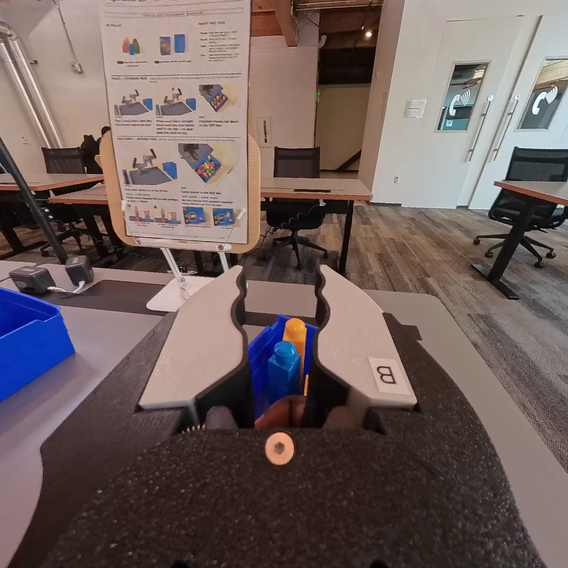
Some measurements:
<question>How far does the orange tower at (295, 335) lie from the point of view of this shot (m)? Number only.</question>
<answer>0.33</answer>
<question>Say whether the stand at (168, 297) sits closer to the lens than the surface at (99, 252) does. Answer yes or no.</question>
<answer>yes</answer>
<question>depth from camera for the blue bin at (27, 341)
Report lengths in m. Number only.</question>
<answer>0.38</answer>
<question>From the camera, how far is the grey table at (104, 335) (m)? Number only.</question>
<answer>0.50</answer>
